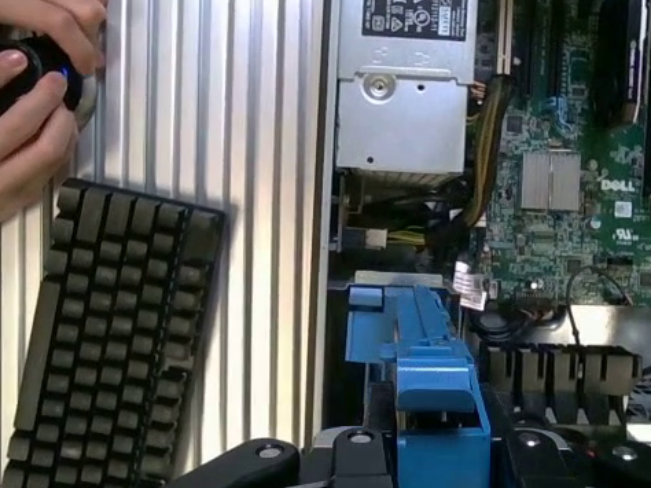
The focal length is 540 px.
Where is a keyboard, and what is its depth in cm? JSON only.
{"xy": [102, 351], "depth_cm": 40.3}
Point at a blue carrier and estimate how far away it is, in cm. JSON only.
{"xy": [437, 428], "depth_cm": 11.8}
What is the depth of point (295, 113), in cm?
43.4
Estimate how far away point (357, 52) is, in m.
0.262
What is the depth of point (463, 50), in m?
0.263
